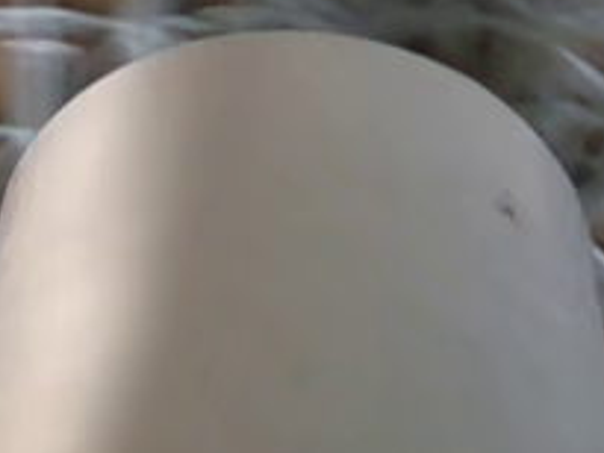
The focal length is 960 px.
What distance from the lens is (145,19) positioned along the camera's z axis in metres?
0.341

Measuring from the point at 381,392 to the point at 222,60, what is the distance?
0.037 meters

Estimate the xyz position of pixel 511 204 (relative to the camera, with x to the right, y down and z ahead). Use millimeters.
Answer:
(20, -2, 93)

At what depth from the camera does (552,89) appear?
0.375 metres

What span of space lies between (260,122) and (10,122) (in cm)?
25.2

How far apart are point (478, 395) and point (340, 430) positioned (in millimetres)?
13

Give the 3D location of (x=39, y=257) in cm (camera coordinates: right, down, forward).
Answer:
(-2.5, 0.3, 8.9)

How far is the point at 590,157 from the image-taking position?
1.231ft

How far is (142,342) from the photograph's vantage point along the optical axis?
77 mm

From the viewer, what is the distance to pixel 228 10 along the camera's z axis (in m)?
0.351

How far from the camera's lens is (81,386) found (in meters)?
0.076

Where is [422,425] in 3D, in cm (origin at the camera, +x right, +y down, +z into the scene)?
(0.9, 1.5, 7.3)

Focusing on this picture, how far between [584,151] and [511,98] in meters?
0.036

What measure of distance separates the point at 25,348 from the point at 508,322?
0.042 m

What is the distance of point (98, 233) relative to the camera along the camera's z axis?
86 millimetres

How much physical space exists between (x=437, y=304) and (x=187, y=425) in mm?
23

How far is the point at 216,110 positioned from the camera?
90 mm

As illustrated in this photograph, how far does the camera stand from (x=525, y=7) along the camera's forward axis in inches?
14.94
